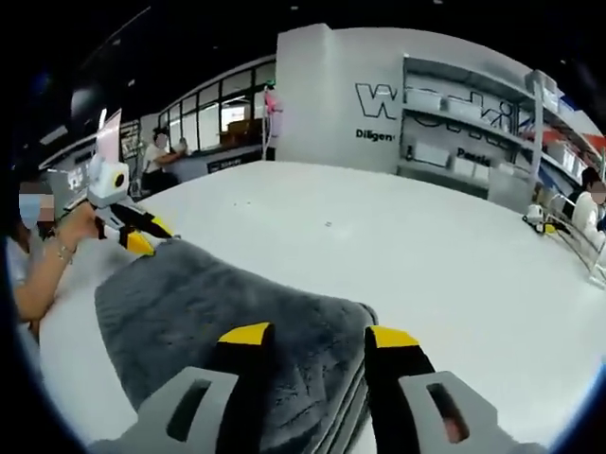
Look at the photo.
**Could you estimate how far the spot at (145, 241) is from the camera?
[A] 3 cm
[B] 22 cm
[C] 12 cm
[D] 6 cm**
B

**What's the as-the-crow-flies distance from the spot at (352, 360) to the spot at (145, 241)?
[A] 16 cm
[B] 8 cm
[C] 30 cm**
C

**Please report the distance between the lens and the spot at (461, 270).
[A] 48 cm
[B] 23 cm
[C] 98 cm
[D] 11 cm**
B

**dist the spot at (461, 270) to the spot at (329, 86)?
[A] 138 cm
[B] 268 cm
[C] 71 cm
[D] 520 cm**
B

**Tell me: the spot at (352, 360) or the spot at (271, 148), which is nearer the camera?
[A] the spot at (271, 148)
[B] the spot at (352, 360)**
B

**Estimate the distance between the camera and the spot at (185, 128).
[A] 617 cm
[B] 428 cm**
B

